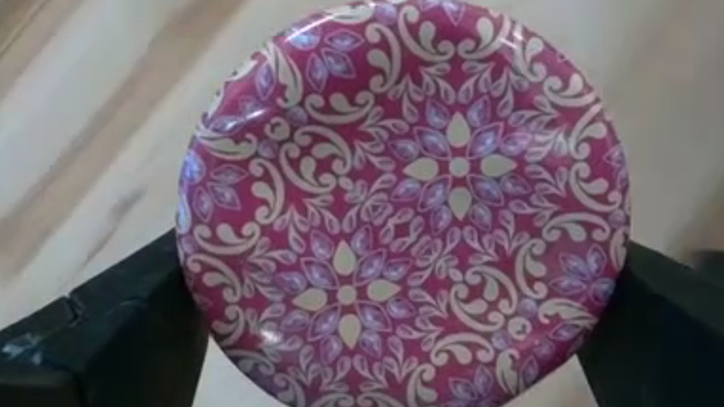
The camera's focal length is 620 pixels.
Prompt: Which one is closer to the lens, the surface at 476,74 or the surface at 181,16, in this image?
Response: the surface at 476,74

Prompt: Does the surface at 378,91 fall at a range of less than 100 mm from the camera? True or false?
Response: true

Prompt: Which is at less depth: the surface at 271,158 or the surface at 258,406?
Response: the surface at 271,158

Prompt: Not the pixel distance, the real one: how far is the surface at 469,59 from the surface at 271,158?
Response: about 27 mm

